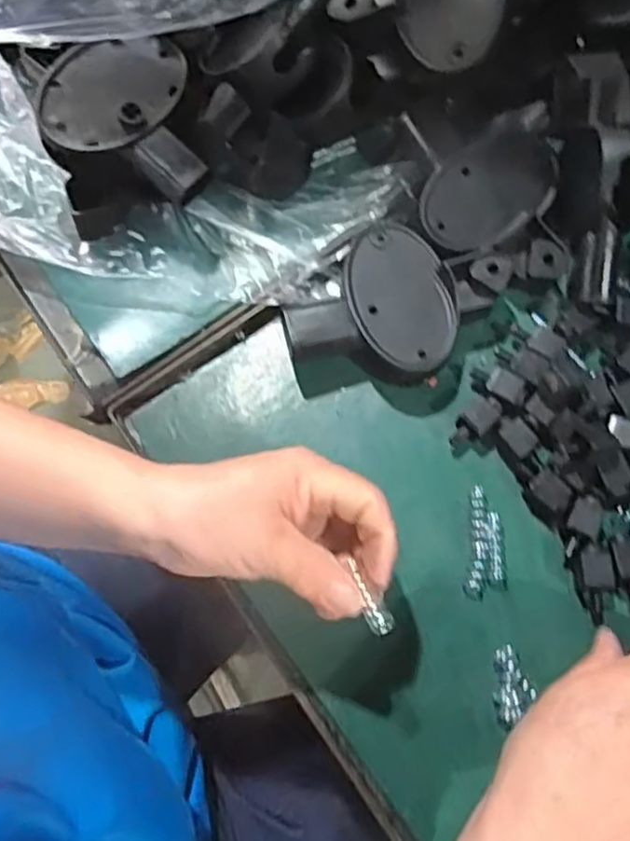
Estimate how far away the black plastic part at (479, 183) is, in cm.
43.6
